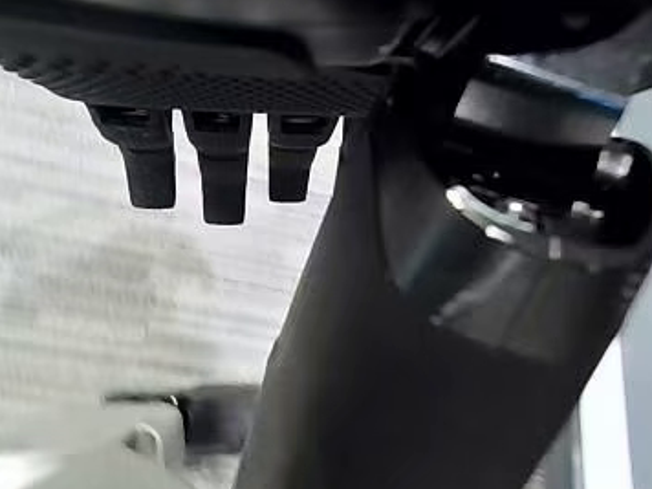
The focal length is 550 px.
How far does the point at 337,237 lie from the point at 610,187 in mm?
32

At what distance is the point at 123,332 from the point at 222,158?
0.483 metres

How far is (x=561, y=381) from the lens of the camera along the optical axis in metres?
0.065

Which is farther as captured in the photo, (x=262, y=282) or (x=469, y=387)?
(x=262, y=282)

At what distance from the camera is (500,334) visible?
6.3cm

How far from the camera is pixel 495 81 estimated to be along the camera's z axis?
6.3 centimetres

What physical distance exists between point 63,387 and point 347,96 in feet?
1.850

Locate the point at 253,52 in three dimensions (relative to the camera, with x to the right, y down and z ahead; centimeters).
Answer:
(-0.8, -2.2, 6.3)

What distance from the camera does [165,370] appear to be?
0.576 meters

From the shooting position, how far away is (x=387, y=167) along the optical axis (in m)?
0.066

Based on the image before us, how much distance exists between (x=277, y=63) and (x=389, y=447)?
51 mm

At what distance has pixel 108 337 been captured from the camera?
1.859ft

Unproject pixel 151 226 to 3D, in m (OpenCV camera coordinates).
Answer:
(-0.193, -0.020, 0.600)

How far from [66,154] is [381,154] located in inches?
23.76

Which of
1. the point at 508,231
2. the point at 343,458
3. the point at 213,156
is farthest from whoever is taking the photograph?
the point at 213,156

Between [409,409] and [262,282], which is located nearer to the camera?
[409,409]

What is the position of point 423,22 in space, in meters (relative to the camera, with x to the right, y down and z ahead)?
(0.010, -0.024, 0.059)

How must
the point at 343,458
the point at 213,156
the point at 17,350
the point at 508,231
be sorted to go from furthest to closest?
the point at 17,350, the point at 213,156, the point at 343,458, the point at 508,231

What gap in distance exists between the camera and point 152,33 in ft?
0.193

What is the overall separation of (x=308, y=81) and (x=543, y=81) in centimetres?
2.8

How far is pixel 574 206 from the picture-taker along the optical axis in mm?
64

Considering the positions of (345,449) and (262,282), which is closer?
(345,449)

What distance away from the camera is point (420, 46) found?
6.2 centimetres
